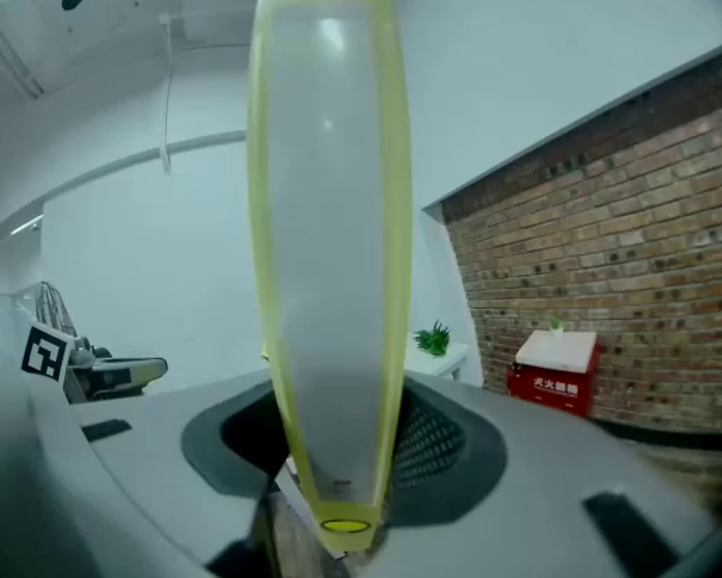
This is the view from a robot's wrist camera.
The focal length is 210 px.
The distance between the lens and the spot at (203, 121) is 0.86 meters.
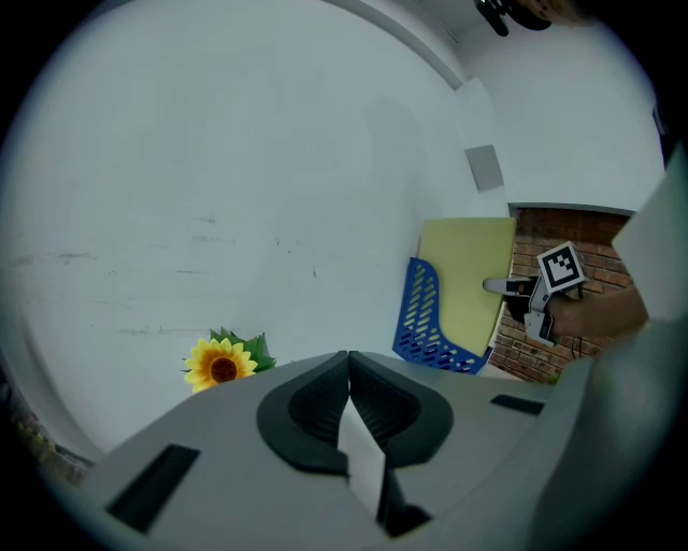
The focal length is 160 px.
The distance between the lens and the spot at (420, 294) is 0.41 meters.
